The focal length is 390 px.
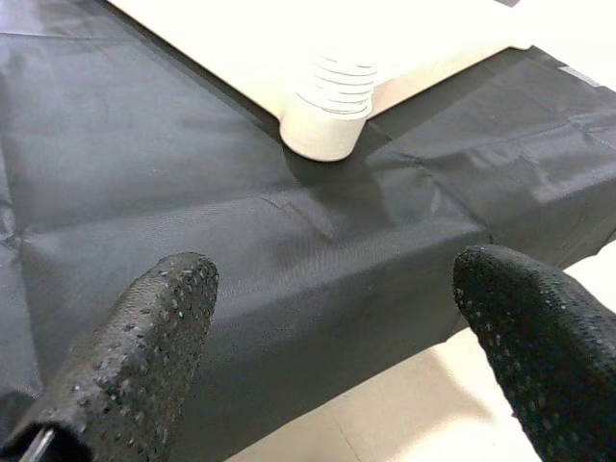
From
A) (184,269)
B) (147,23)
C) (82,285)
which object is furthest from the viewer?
(147,23)

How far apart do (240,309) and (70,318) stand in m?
0.064

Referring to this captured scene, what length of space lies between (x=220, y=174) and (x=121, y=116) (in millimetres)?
78

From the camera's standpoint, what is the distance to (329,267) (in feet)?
0.633

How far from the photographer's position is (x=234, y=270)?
178 millimetres

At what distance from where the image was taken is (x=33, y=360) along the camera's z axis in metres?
0.133

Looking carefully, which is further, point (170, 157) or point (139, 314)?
point (170, 157)

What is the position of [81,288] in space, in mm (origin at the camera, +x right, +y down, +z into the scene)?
(-93, 23, 156)

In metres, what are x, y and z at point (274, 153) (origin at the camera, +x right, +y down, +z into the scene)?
(-0.023, -0.048, 0.241)

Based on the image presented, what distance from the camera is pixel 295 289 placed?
0.591 feet

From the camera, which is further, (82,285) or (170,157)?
(170,157)

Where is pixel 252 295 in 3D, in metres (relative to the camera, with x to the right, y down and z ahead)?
(-0.026, 0.029, 0.172)

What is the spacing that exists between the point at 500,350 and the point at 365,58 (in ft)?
0.552

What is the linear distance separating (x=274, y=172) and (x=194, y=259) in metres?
0.146

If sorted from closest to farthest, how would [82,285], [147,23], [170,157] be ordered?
[82,285]
[170,157]
[147,23]

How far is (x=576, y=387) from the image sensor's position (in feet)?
0.203

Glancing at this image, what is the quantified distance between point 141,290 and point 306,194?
0.157 m

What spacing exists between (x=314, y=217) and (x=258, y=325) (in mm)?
73

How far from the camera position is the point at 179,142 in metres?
0.237

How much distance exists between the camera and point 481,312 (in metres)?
0.090

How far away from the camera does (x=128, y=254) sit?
0.171 m

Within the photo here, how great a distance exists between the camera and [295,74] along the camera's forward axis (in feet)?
0.758

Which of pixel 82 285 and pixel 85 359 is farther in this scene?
pixel 82 285
